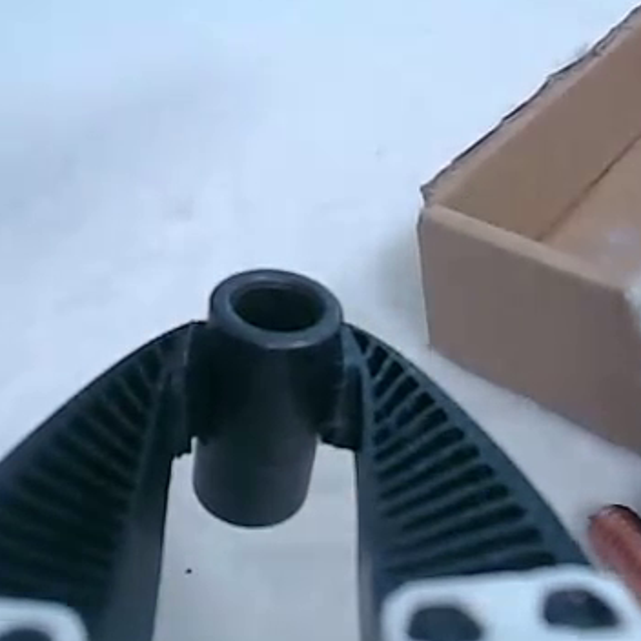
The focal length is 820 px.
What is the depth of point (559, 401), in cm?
16.9
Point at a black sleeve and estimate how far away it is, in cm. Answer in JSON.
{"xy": [263, 428], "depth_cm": 11.7}
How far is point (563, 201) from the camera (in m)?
0.22
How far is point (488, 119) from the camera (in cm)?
28.4
